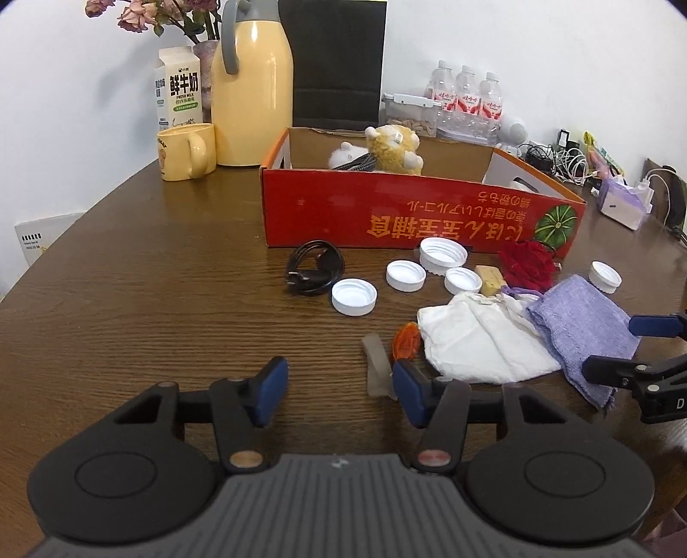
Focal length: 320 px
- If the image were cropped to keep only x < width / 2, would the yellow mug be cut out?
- no
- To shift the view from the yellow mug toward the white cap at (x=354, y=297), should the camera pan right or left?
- right
